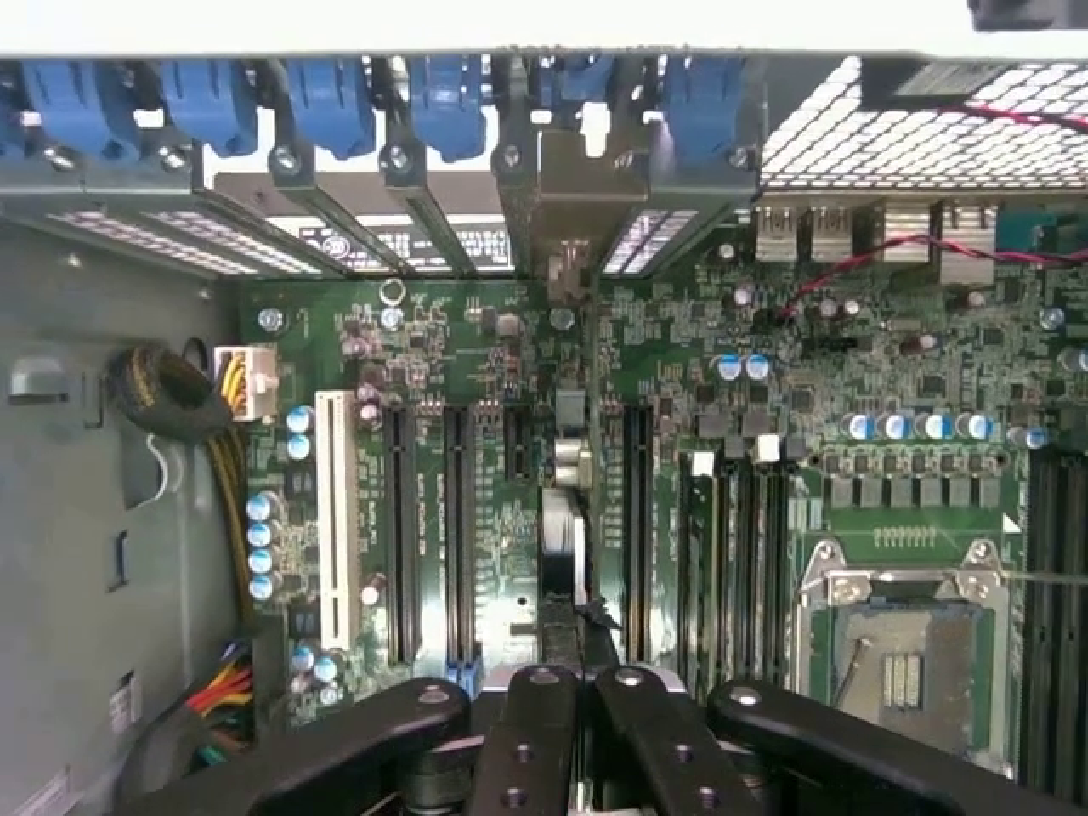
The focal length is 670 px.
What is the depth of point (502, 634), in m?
0.234
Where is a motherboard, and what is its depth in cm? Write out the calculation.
Position in the image: (794, 476)
Endpoints: (251, 467), (1028, 516)
Size in pixels = √((1028 - 251)² + (516 - 467)²) = 779 px
Actual size ≈ 27.2 cm
Distance = focal length × actual size / size in pixels = 670 × 27.2 / 779 = 23.4 cm
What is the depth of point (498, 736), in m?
0.087
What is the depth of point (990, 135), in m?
0.148
